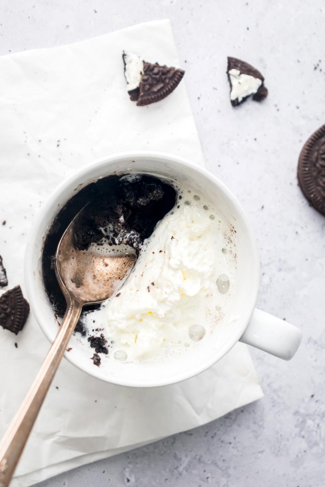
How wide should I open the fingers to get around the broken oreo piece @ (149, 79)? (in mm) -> 26 mm, roughly.
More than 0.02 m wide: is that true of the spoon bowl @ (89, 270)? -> yes
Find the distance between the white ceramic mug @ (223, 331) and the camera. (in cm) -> 27.8 cm from the camera.
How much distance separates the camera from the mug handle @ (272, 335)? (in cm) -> Depth: 26.4 cm.
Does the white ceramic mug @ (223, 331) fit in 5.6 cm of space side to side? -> no
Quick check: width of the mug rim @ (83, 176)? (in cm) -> Maybe 9.5 cm.
